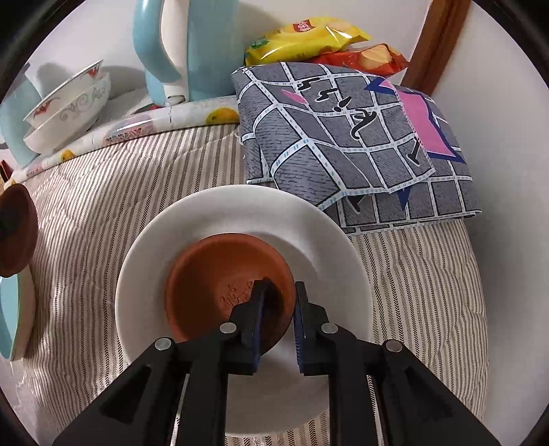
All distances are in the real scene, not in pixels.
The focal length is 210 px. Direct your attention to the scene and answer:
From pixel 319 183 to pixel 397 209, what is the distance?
110 mm

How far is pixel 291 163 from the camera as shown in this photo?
12.6 cm

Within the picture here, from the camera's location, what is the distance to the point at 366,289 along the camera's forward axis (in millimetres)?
90

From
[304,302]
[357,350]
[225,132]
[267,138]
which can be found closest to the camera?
[357,350]

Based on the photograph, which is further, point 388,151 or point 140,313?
point 388,151

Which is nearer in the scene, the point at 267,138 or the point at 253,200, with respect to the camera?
the point at 253,200

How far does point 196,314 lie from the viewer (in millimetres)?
110

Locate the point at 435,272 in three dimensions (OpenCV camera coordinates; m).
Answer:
(0.155, 0.038, 0.164)

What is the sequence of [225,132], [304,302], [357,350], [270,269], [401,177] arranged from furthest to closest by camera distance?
[225,132] > [401,177] > [270,269] > [304,302] > [357,350]

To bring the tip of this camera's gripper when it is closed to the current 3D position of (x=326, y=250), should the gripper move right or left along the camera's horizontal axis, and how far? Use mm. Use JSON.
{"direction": "right", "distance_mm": 23}

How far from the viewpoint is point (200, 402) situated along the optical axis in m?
0.042

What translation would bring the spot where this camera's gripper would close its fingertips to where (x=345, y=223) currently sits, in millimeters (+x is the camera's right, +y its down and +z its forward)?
(52, -45, 33)

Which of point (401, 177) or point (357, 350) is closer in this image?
point (357, 350)

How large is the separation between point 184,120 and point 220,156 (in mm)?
68

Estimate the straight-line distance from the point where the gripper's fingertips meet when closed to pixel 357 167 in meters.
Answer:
0.107

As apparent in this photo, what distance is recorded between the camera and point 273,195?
10.8 centimetres

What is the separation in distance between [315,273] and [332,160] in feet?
0.225

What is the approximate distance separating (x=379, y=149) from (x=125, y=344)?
0.235 metres

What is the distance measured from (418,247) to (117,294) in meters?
0.235

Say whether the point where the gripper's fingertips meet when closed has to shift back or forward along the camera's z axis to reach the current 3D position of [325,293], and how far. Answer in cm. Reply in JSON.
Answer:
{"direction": "back", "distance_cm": 2.1}

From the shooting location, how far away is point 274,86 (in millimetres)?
154

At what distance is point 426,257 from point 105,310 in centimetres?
29.4

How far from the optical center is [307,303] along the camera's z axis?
3.71 inches

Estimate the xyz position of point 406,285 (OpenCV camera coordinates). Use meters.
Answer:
(0.109, 0.045, 0.154)

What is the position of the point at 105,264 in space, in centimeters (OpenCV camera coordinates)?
(-14.9, 2.7, 13.6)

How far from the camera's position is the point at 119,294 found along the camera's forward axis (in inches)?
2.99

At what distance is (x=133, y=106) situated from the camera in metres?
0.238
